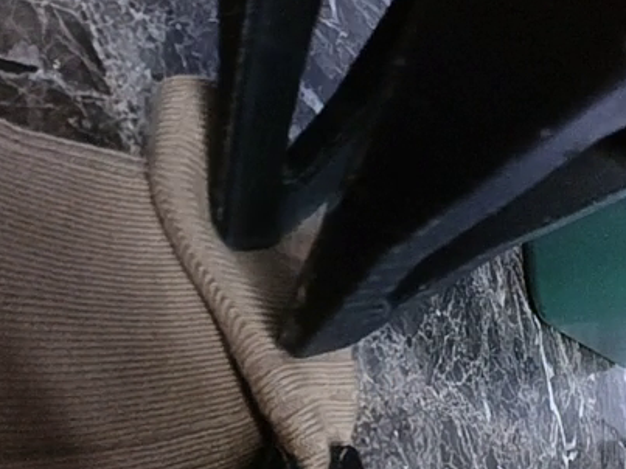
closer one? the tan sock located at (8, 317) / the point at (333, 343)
The tan sock located at (8, 317)
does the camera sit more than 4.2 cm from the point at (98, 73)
Yes
